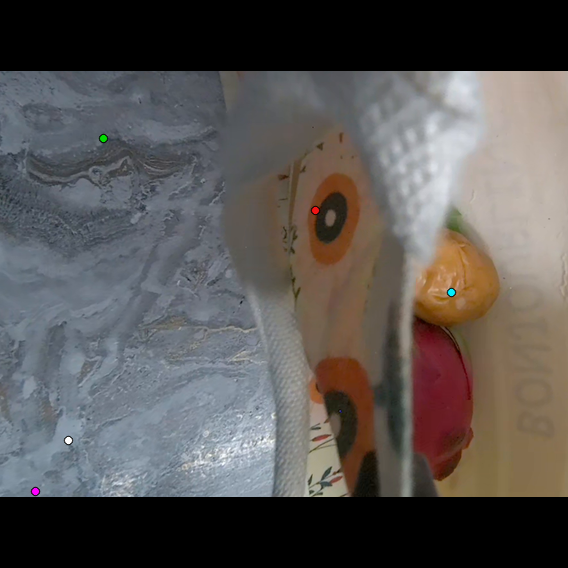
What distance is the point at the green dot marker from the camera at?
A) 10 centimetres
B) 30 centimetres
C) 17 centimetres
B)
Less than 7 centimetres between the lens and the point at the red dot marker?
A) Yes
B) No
B)
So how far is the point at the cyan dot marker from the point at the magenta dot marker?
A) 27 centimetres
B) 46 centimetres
A)
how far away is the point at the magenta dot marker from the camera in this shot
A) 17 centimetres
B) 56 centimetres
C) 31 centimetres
C)
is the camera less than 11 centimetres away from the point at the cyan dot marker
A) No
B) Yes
A)
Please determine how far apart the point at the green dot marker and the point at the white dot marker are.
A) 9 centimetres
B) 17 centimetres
B)
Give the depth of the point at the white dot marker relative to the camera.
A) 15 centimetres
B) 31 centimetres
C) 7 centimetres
B)
